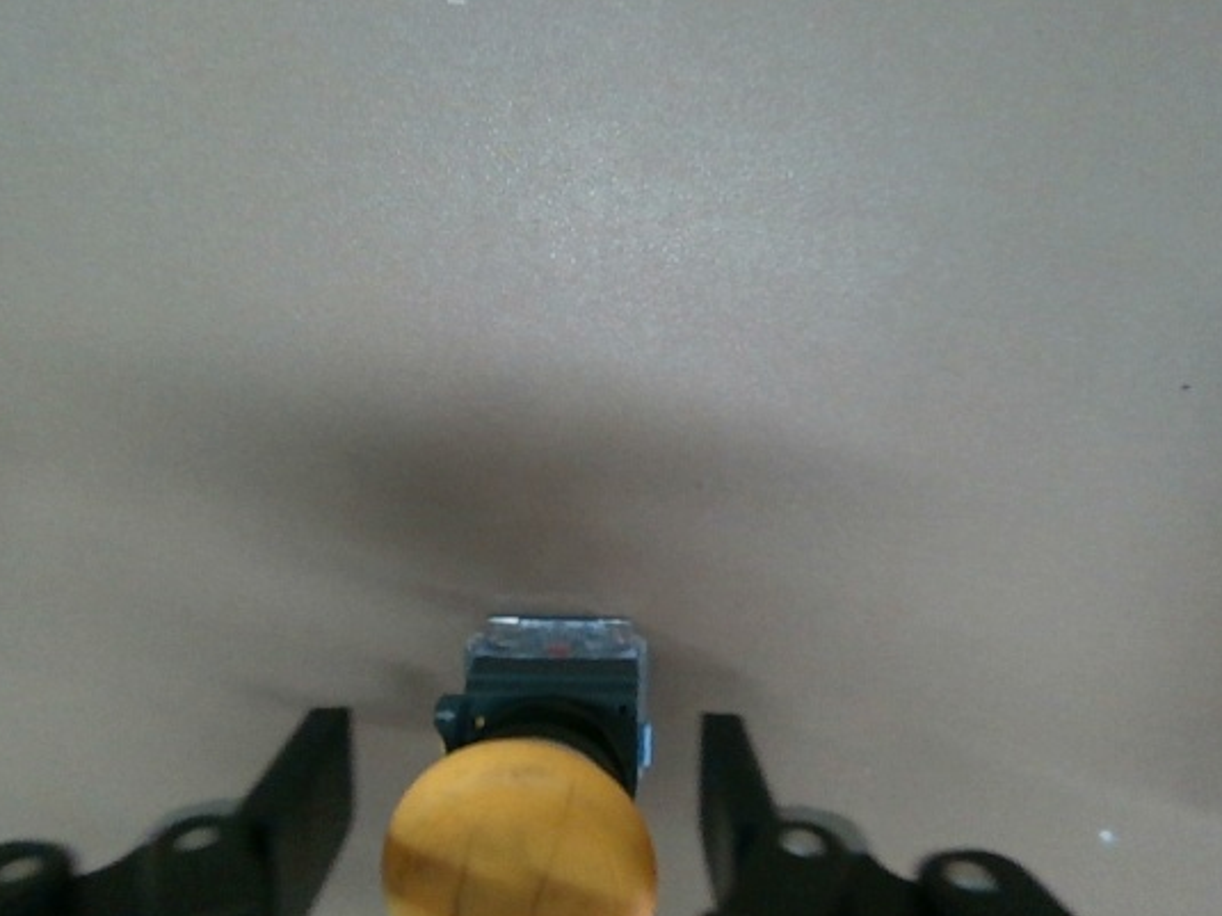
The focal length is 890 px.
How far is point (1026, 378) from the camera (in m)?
0.193
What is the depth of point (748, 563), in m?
0.197
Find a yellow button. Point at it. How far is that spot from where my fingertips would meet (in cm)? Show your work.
Where the fingertips would meet: at (532, 757), depth ≈ 16.4 cm
Yellow button: at (517, 855), depth ≈ 12.0 cm
Forward = object depth − fingertip depth = 12.0 − 16.4 = -4.4 cm
Right of the fingertips ≈ 0.1 cm
Down from the fingertips ≈ -0.2 cm
Total distance = √(forward² + right² + down²) = √((-4.4)² + 0.1² + (-0.2)²) = 4.4 cm
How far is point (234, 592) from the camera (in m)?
0.195
